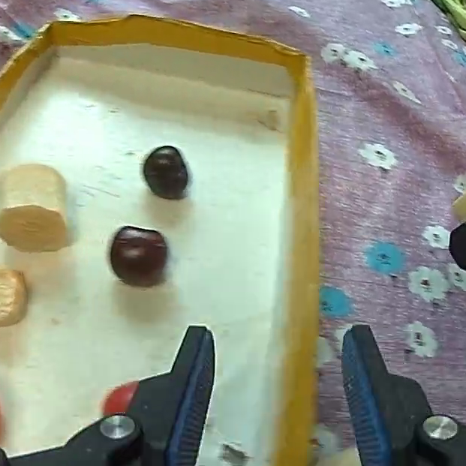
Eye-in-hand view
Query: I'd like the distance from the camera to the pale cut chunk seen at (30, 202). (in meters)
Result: Looks like 0.190 meters.
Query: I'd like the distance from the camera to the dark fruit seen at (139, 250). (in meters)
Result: Looks like 0.204 meters.
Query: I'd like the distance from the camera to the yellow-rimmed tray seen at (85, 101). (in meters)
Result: Looks like 0.276 meters.
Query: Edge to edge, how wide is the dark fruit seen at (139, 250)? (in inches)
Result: It's about 1.0 inches across.
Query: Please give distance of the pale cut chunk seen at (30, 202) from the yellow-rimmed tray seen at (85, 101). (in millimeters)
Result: Best guess: 112 millimeters.
